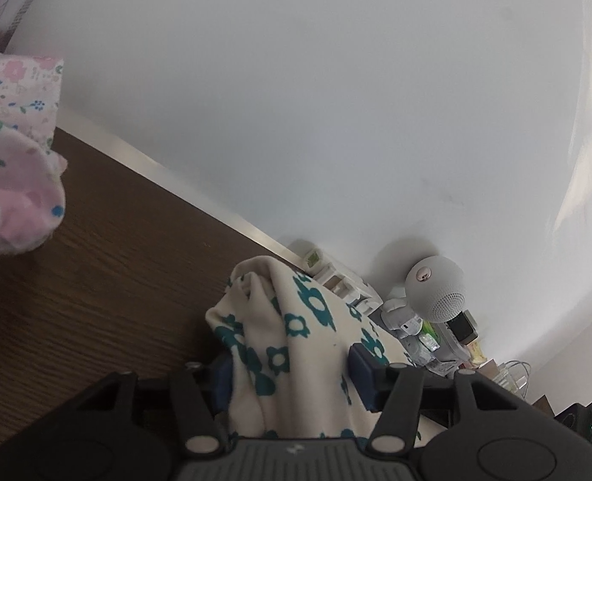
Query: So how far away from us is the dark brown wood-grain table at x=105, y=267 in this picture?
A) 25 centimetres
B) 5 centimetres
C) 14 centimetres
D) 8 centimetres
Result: C)
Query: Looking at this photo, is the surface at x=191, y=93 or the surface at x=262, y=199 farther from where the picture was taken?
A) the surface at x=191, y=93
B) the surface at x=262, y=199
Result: B)
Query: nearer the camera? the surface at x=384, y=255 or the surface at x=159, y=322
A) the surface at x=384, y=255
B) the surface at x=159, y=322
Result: B)
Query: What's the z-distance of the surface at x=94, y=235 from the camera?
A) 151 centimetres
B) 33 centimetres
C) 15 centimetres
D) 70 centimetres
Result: C)
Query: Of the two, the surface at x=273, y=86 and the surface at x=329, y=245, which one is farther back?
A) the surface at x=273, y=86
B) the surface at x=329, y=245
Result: B)
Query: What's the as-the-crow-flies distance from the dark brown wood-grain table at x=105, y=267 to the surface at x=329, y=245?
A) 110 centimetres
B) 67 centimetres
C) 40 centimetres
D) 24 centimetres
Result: D)
